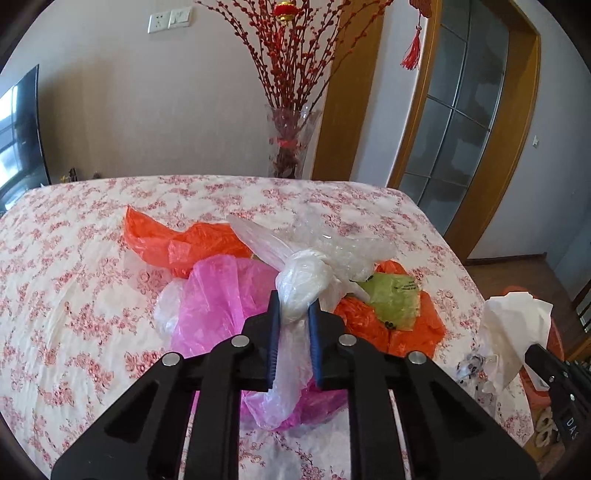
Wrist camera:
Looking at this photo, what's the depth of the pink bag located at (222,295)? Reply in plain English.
It's about 15.1 centimetres away.
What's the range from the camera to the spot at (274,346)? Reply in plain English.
Roughly 7.8 centimetres.
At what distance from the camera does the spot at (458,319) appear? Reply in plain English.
23.3 centimetres or so.
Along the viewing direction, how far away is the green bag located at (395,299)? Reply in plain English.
Looks like 20.5 centimetres.
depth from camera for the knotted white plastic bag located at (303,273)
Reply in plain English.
Close to 11.2 centimetres.
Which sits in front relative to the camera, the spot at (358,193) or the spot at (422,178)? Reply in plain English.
The spot at (358,193), I think.
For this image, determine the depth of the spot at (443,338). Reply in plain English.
21.1 centimetres from the camera.
